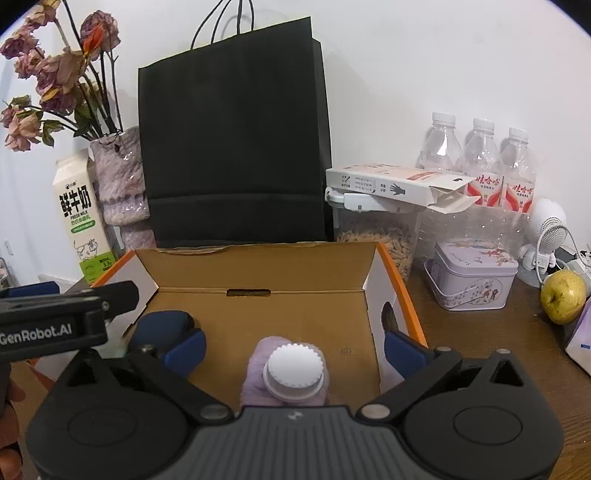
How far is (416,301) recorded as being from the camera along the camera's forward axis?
315 mm

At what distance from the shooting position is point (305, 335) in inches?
11.08

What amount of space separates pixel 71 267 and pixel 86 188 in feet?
1.78

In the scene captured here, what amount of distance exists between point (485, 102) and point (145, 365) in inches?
18.18

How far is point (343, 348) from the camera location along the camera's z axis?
262 millimetres

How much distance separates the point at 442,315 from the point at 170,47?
0.58 m

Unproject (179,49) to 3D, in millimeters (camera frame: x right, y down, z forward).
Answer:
(-196, -365, 321)

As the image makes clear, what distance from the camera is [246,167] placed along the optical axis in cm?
29.6

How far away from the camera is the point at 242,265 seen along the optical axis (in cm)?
33.2

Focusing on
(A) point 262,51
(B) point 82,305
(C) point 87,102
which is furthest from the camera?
(C) point 87,102

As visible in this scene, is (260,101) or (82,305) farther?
(260,101)

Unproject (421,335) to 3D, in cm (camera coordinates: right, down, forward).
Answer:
(8.6, 4.8, 17.1)

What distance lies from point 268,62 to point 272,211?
172mm

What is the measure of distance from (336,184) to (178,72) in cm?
24.7

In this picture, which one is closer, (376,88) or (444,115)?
(444,115)

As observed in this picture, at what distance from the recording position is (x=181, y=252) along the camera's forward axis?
0.33m

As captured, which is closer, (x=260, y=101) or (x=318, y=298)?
(x=260, y=101)

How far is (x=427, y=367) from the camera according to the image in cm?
7.4

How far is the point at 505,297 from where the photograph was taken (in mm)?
275

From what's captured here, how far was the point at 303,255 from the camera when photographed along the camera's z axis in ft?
1.04

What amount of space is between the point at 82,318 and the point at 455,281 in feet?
1.08

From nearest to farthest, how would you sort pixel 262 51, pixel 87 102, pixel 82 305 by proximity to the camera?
pixel 82 305 → pixel 262 51 → pixel 87 102

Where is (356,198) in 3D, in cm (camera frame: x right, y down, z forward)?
(6.4, -7.3, 28.3)
